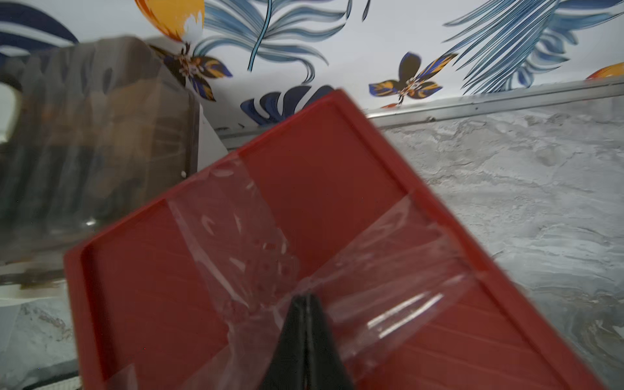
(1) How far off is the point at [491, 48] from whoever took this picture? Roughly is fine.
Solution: 13 inches
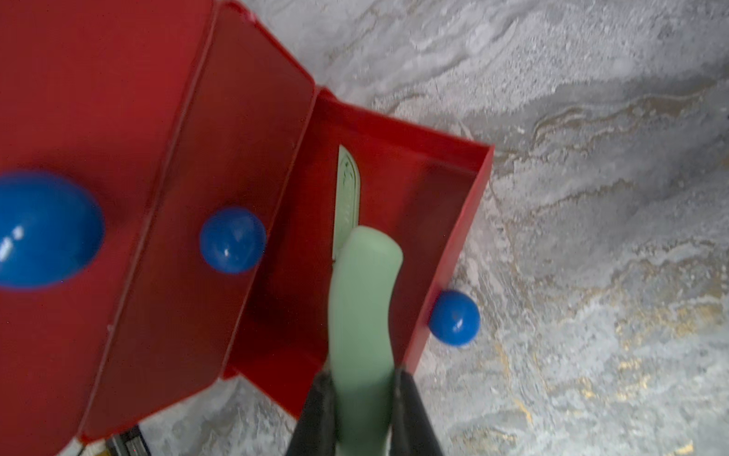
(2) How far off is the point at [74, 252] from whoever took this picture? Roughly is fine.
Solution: 3 inches
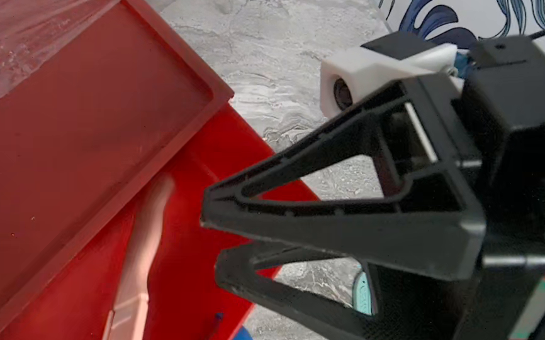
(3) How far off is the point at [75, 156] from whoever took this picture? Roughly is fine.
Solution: 7 inches
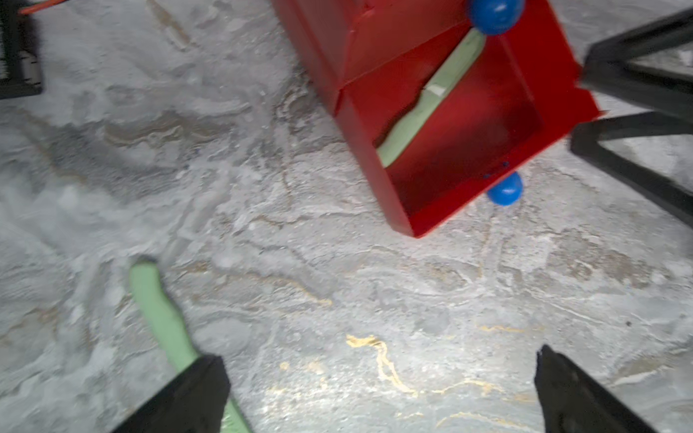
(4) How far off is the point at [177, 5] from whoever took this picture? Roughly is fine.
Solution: 11 inches
